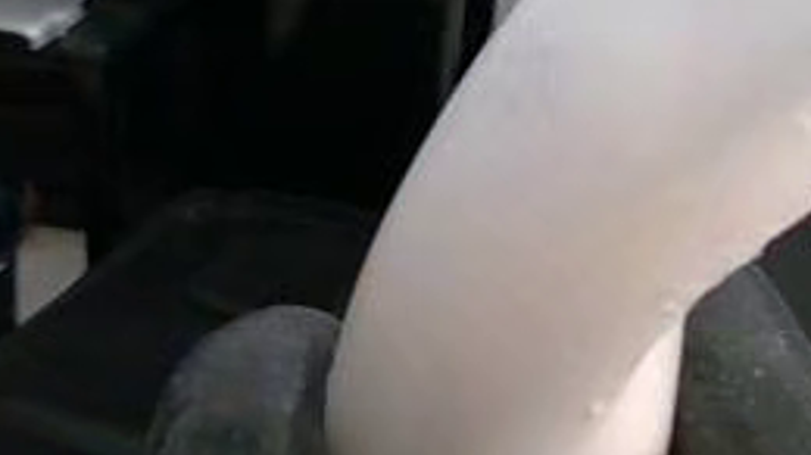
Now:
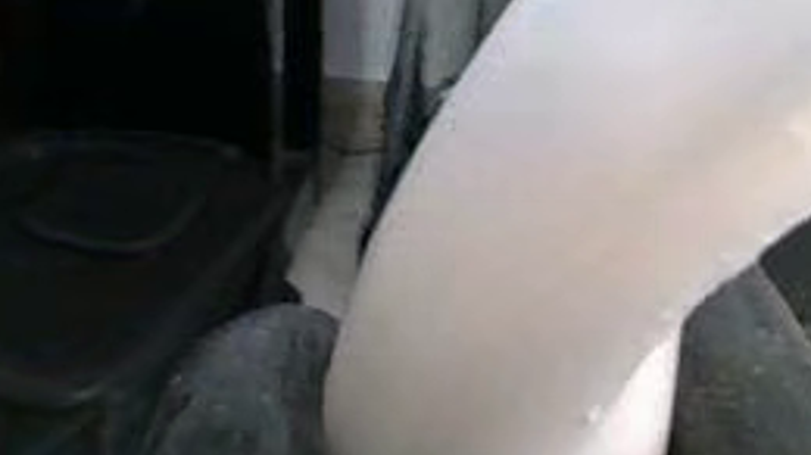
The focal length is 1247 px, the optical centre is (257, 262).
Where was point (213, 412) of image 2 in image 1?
on the gripper
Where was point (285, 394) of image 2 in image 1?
on the gripper
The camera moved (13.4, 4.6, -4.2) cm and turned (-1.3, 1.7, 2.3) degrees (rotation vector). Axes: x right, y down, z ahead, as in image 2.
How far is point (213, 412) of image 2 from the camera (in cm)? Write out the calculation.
Match in image 1: it moves with the camera, so can't triangulate
Estimated depth ≈ 7.2 cm
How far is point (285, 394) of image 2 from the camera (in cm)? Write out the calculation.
Match in image 1: it moves with the camera, so can't triangulate
Estimated depth ≈ 7.3 cm
